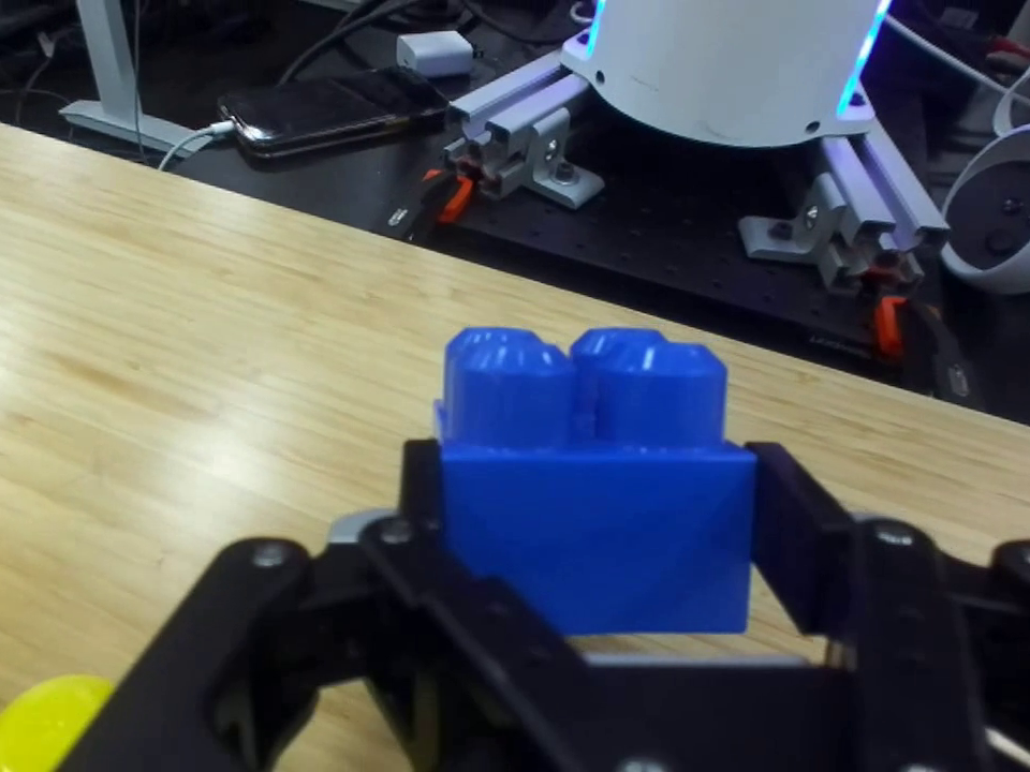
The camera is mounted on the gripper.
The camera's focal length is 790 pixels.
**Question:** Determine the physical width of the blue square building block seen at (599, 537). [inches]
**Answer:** 2.4

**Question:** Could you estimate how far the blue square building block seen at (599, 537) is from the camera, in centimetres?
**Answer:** 15.1

